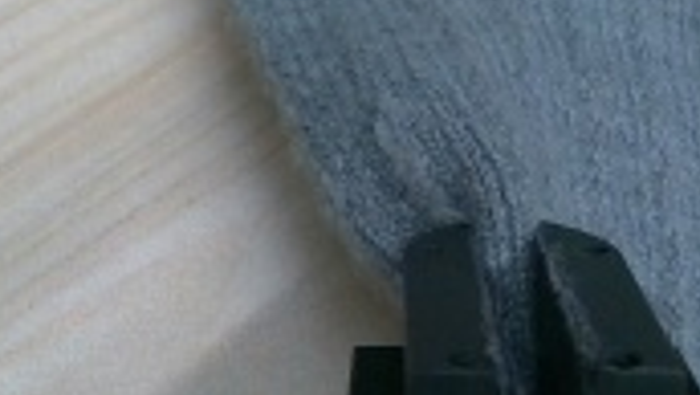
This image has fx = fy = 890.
[INFO] the grey knit at (510, 303) depth: 104 millimetres
[INFO] the point at (205, 344) depth value: 125 millimetres
[INFO] lens-to-point at (498, 26) distance: 142 millimetres
[INFO] viewer distance to the point at (87, 270): 128 millimetres
[INFO] dist the grey knit at (510, 303) to the point at (172, 136): 61 millimetres
[INFO] the point at (172, 136) z distance from camera: 138 millimetres
[INFO] distance camera to the point at (396, 67): 129 millimetres
